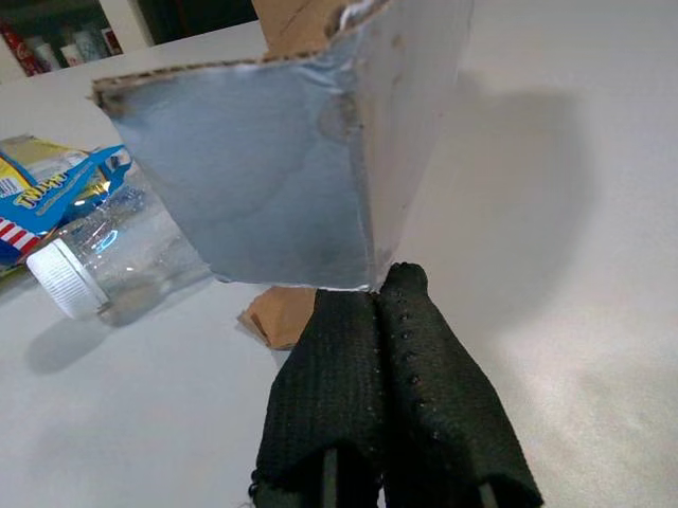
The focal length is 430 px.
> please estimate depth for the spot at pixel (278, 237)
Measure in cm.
7.0 centimeters
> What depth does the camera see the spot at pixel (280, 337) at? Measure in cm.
15.2 centimeters
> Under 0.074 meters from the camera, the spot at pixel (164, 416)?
no
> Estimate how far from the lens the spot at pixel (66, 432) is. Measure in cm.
13.9 centimeters
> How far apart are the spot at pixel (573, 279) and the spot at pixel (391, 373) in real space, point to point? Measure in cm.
11.3 centimeters
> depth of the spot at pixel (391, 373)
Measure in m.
0.066 meters
